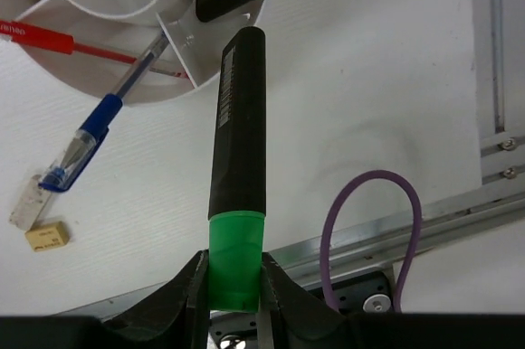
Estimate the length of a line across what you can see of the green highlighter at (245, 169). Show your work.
Physical size: about 1.9 cm
Edges: (213, 167), (265, 171)
Size in the image = sqrt((265 - 213)^2 + (171 - 167)^2) = 52 px
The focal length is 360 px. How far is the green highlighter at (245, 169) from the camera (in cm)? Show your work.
Depth = focal length * physical size / size in the image = 360 * 1.9 / 52 = 13.2 cm
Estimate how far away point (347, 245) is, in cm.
36.3
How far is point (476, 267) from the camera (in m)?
0.36
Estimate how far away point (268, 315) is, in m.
0.10
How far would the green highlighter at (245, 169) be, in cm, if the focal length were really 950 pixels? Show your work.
Depth = focal length * physical size / size in the image = 950 * 1.9 / 52 = 34.7 cm
